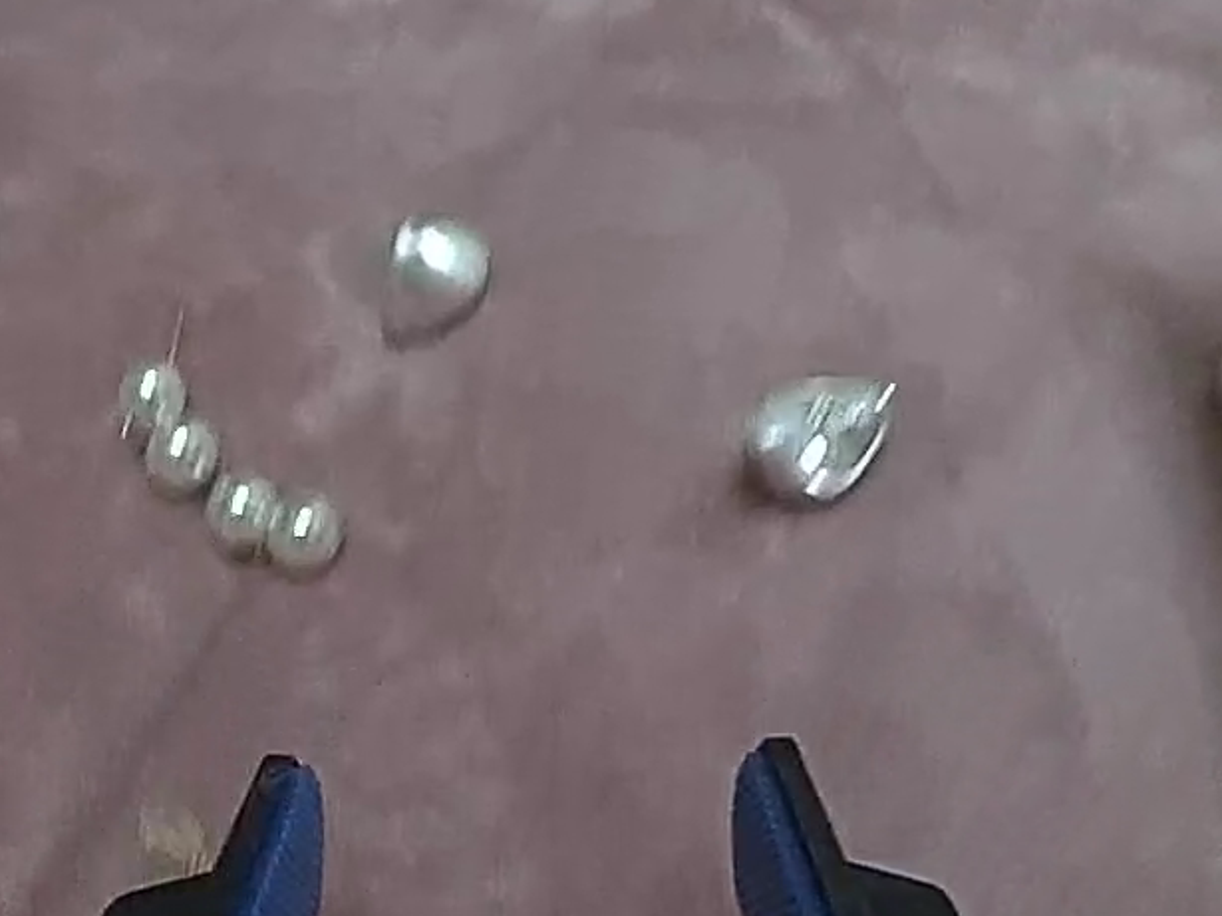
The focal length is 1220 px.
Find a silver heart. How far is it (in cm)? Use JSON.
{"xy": [813, 440], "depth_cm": 19.1}
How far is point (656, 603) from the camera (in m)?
0.18
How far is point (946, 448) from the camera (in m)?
0.20
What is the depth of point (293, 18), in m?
0.26
